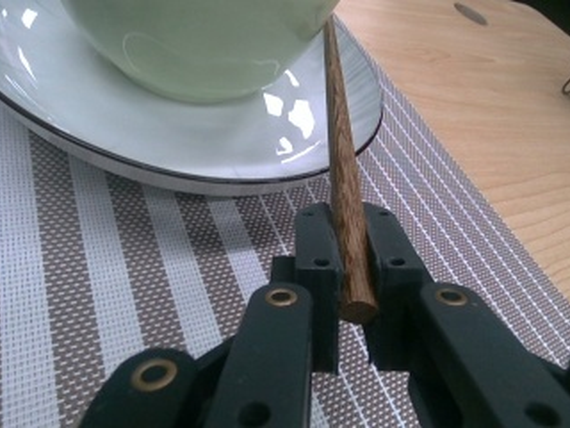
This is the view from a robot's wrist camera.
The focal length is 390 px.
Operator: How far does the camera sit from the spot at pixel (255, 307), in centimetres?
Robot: approximately 6.8cm
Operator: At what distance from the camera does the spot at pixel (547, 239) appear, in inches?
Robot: approximately 8.7in
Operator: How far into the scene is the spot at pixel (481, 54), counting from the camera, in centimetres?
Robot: approximately 38.6cm
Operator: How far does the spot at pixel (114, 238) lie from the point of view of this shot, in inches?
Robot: approximately 5.3in
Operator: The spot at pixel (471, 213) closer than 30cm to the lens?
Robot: yes
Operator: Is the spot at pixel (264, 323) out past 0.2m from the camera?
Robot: no
